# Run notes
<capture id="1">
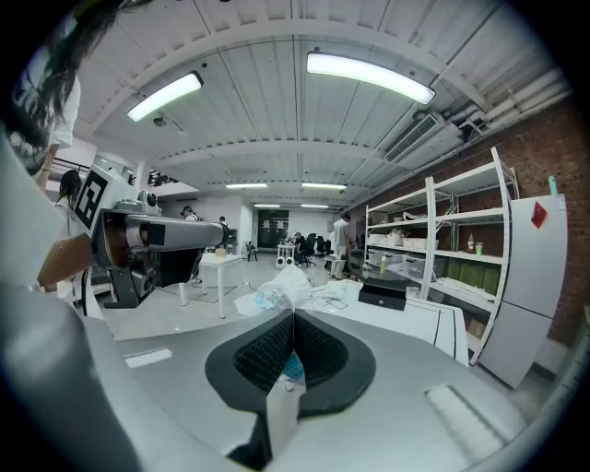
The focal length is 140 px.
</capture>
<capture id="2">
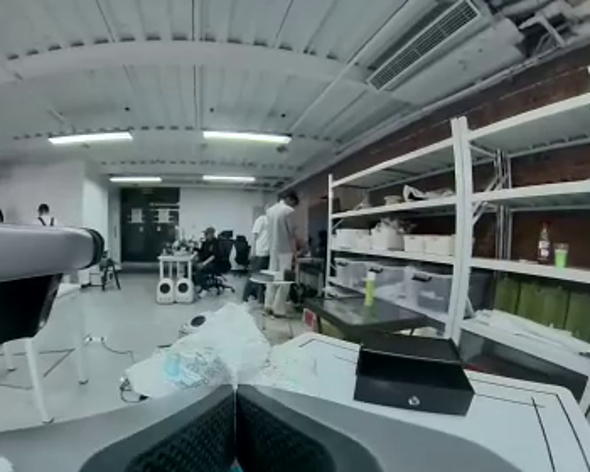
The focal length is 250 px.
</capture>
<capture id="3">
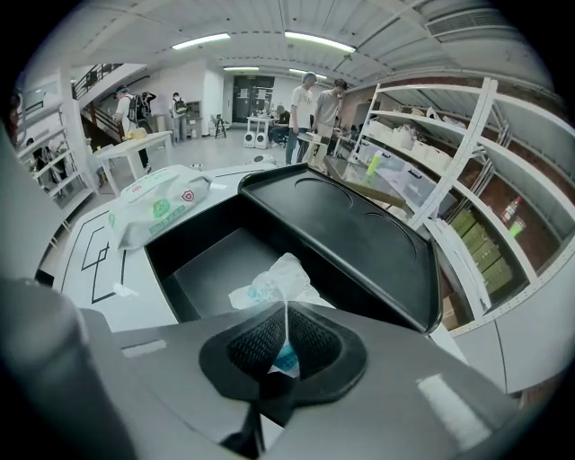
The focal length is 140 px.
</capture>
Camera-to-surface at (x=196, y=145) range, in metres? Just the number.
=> 2.98
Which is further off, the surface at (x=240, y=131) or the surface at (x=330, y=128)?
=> surface at (x=240, y=131)
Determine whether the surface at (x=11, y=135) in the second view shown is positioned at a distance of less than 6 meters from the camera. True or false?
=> True
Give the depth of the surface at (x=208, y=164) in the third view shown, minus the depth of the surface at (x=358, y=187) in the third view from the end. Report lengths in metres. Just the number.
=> -2.32
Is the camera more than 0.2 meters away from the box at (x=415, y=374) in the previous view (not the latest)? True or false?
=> True
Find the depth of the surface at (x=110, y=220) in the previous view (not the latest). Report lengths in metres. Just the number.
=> 5.10
